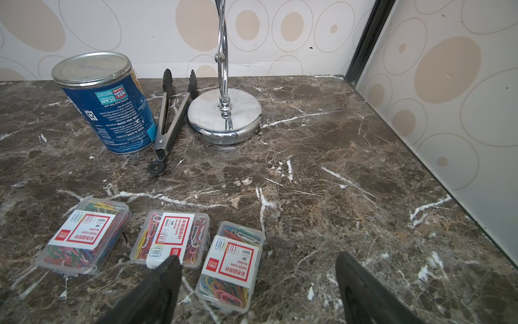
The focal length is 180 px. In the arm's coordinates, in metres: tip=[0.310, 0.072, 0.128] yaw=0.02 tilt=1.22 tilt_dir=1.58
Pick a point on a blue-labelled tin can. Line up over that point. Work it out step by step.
Blue-labelled tin can: pixel (96, 78)
Where the gripper would land: (254, 302)
Gap right in the picture ≈ -0.196 m
Gap up in the picture ≈ 0.185 m
Picture right, in the arm's axes = (cos(yaw), sin(yaw)) = (cos(0.02), sin(0.02)) = (1.000, 0.020)
Picture up, in the arm's axes = (-sin(yaw), cos(yaw)) = (-0.020, 1.000)
Move = gap right × picture right + gap up × picture up = -0.196 × (1.000, 0.020) + 0.185 × (-0.020, 1.000) = (-0.200, 0.181) m
New position = tip + move = (0.310, 0.072) + (-0.200, 0.181) = (0.110, 0.253) m
Distance to move = √((-0.200)² + 0.181²) = 0.270 m
Lined up already (within 0.02 m)? 0.270 ≥ 0.02, so no
